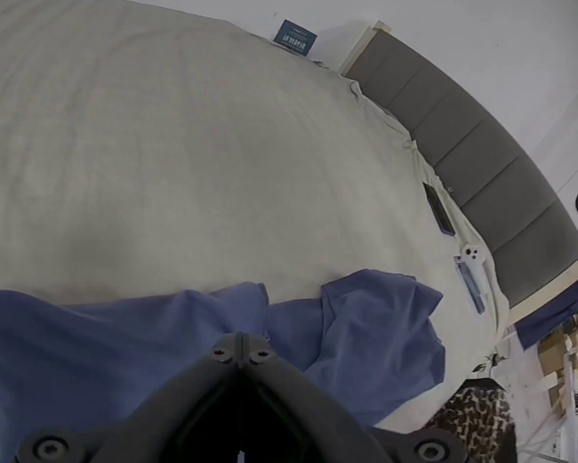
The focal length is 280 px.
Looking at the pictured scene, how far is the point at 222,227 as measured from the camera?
10.66 inches

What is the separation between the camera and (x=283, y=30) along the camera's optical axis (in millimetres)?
946

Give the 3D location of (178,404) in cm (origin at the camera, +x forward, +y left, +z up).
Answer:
(6.2, 2.8, -4.7)

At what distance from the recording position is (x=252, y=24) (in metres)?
0.881

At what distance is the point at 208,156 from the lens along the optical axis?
0.315 metres

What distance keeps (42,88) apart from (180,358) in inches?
13.65

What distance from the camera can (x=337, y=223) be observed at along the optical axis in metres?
0.390

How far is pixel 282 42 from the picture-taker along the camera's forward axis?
0.995 meters

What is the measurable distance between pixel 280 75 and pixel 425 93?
53.8 centimetres

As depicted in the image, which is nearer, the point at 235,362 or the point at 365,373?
the point at 235,362

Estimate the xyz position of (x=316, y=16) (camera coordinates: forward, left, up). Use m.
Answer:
(0.931, -0.151, 0.886)

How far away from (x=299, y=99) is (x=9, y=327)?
2.111 ft

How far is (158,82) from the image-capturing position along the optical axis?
34.5 centimetres

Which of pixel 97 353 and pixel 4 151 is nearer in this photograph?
pixel 97 353

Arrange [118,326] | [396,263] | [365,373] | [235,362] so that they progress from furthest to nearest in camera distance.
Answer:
[396,263] > [365,373] > [118,326] > [235,362]

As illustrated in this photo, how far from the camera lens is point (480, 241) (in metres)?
0.662

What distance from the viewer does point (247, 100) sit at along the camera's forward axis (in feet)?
1.485

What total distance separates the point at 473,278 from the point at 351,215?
435mm

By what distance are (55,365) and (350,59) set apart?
4.610 feet

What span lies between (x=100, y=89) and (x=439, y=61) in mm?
1776

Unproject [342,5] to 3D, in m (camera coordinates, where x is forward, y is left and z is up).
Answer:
(0.913, -0.270, 0.945)

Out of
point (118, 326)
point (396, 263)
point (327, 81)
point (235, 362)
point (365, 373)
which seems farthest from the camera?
point (327, 81)
